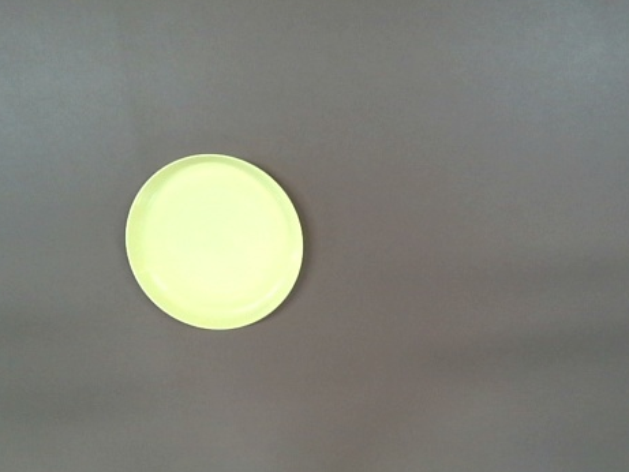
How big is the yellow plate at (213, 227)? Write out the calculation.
Actual size ≈ 18.5 cm
Edge pixels: (126, 241), (302, 241)
Apparent size = 302 - 126 = 176 px
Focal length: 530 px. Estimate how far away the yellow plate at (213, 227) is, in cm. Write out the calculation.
Depth = focal length * actual size / apparent size = 530 * 18.5 / 176 = 55.7 cm
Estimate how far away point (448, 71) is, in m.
0.522
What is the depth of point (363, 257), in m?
0.577
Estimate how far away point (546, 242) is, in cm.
57.5
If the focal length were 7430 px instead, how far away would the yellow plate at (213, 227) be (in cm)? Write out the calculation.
Depth = focal length * actual size / apparent size = 7430 * 18.5 / 176 = 781.0 cm
